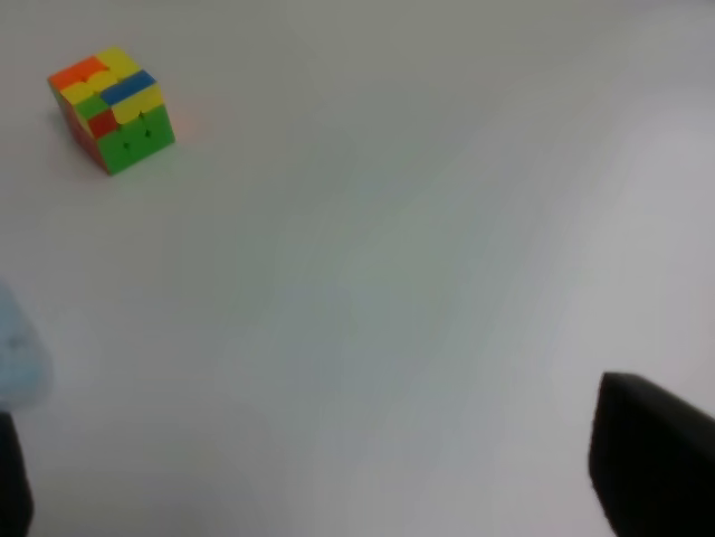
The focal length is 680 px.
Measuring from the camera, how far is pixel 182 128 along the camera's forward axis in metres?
0.528

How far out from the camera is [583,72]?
1.895ft

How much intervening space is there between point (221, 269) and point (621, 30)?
1.376 ft

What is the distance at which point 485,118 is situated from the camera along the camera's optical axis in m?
0.541

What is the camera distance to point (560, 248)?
1.525 ft

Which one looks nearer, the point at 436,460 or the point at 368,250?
the point at 436,460

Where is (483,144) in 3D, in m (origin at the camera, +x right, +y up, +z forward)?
(0.091, 0.105, 0.524)

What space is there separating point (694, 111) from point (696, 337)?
0.220 metres

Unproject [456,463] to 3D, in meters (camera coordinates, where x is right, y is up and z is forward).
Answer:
(0.050, -0.098, 0.374)

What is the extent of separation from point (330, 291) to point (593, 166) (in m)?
0.225

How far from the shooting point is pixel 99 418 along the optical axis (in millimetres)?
385

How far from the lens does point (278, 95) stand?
552mm

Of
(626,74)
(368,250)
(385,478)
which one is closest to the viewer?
(385,478)

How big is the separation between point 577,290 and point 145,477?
28.3cm

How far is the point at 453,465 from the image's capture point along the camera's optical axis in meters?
0.373

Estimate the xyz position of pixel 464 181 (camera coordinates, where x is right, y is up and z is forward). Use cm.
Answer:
(7.3, 7.4, 50.0)

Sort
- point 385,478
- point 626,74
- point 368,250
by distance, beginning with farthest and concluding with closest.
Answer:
1. point 626,74
2. point 368,250
3. point 385,478

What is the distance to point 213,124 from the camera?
1.744 feet

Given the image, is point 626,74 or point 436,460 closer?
point 436,460

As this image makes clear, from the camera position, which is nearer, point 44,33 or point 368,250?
point 368,250

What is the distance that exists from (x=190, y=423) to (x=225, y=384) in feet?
0.096

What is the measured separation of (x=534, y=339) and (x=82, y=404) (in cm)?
26.8

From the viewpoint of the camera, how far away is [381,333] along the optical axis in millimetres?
422
